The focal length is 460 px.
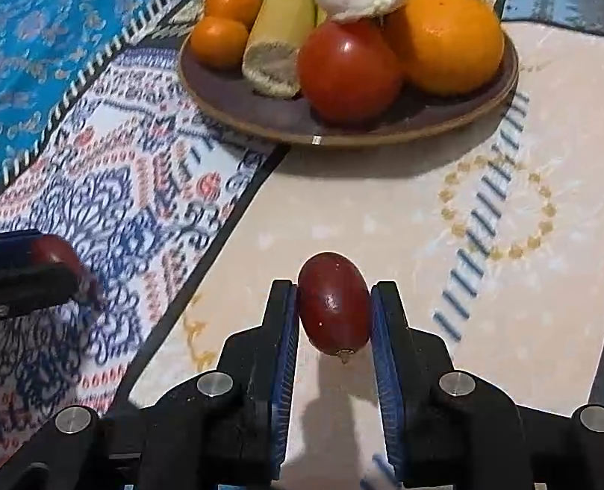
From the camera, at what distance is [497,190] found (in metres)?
0.194

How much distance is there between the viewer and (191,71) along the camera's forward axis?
23.1 cm

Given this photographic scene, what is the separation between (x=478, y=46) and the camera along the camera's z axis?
19.1 cm

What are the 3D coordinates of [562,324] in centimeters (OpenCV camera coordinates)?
(10.0, 3.4, 15.8)

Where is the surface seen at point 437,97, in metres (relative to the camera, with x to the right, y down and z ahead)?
(0.068, -0.074, 0.218)

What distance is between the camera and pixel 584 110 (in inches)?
7.89

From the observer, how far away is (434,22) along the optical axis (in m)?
0.192

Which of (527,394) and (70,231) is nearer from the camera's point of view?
(527,394)

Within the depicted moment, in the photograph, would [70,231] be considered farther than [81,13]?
No

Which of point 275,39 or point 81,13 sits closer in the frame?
point 275,39

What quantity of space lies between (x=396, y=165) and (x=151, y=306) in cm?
12.8

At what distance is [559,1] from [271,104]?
0.223 meters

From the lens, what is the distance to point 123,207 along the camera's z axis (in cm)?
22.6

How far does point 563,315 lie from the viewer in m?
0.159

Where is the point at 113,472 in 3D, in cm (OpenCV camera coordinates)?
(-3.3, 4.0, 6.8)

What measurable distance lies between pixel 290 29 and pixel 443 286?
14.7cm

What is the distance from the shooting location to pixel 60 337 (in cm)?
19.2

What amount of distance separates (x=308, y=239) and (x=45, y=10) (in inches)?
13.05

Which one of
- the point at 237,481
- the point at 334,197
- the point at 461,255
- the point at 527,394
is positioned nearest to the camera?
the point at 237,481

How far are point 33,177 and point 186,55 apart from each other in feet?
0.419

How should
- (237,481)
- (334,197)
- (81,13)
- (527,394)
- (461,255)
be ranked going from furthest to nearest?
1. (81,13)
2. (334,197)
3. (461,255)
4. (527,394)
5. (237,481)

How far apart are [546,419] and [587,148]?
172mm

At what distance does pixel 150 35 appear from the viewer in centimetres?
30.9
